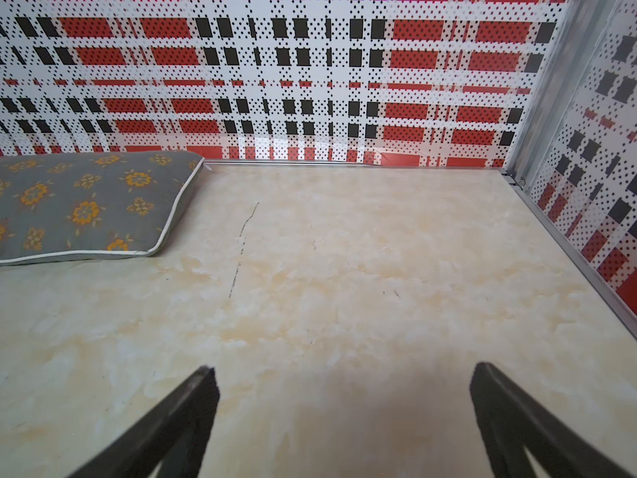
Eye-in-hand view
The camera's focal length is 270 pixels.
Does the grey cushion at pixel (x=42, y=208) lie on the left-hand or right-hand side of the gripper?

left

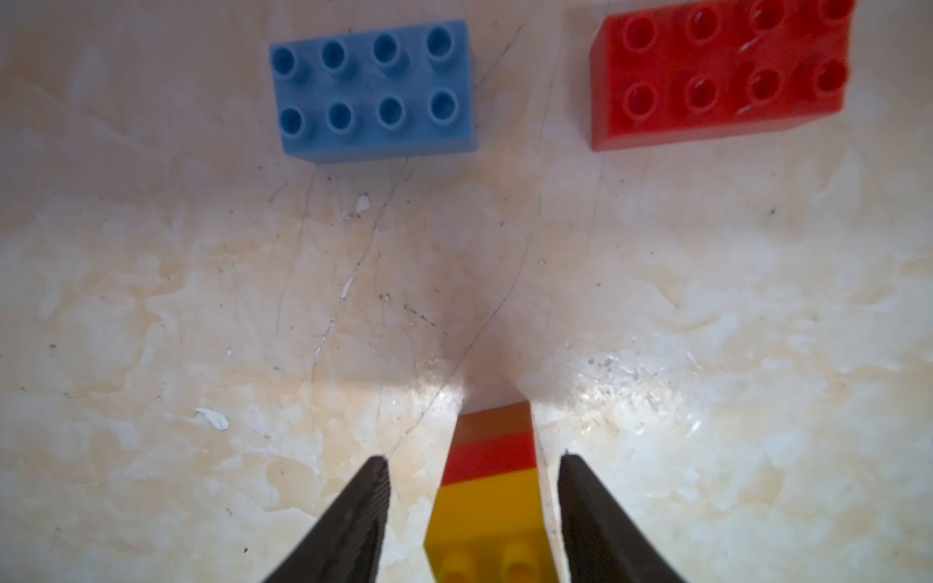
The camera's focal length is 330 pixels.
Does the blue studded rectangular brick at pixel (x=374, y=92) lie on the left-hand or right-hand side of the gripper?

left

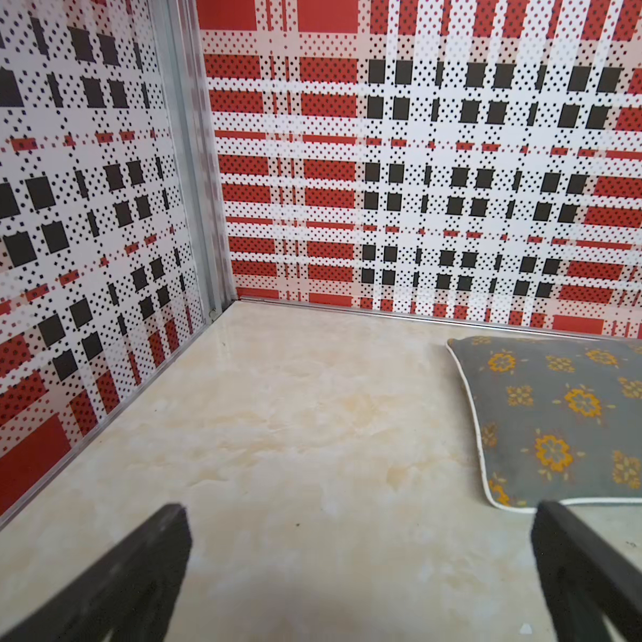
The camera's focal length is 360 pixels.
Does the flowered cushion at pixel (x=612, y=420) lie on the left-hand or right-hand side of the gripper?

right

